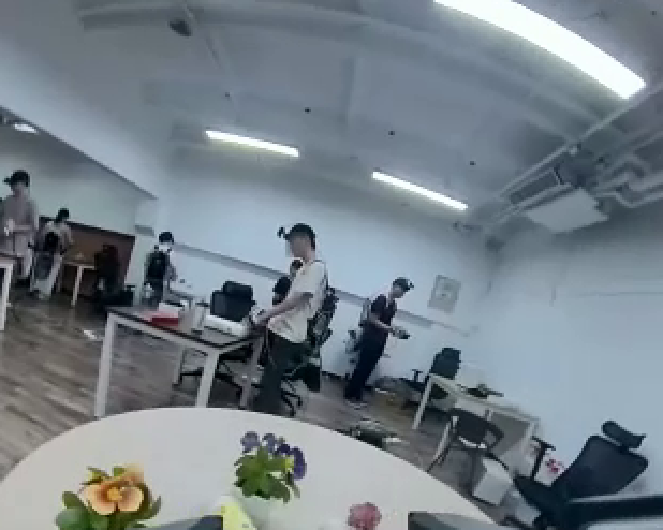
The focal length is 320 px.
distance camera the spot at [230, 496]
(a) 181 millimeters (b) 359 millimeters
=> b
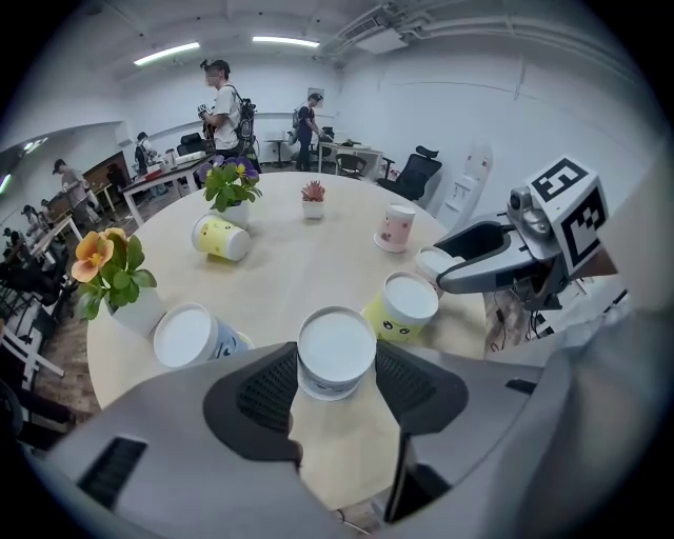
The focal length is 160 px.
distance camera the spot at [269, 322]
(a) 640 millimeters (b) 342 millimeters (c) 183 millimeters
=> c
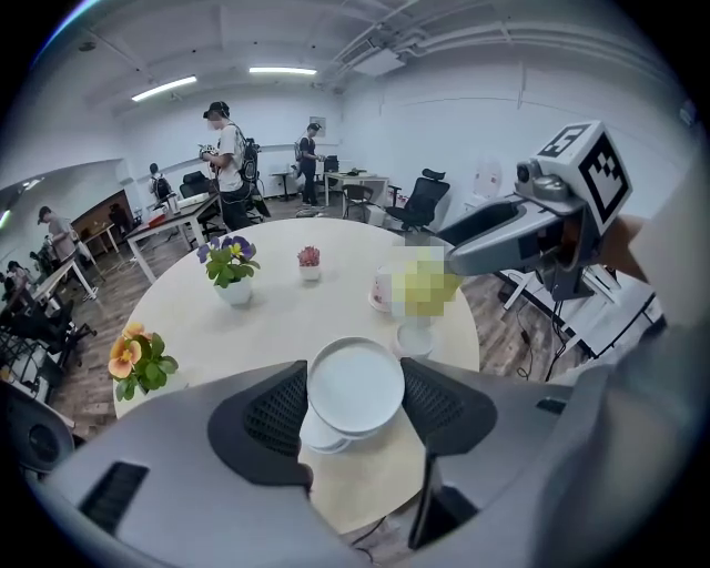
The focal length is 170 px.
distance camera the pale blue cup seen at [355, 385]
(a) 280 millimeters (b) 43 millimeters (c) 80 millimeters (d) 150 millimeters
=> c
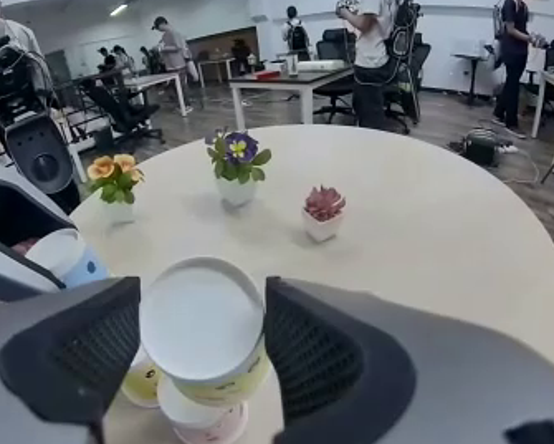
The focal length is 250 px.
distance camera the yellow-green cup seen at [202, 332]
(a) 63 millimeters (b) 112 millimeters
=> b
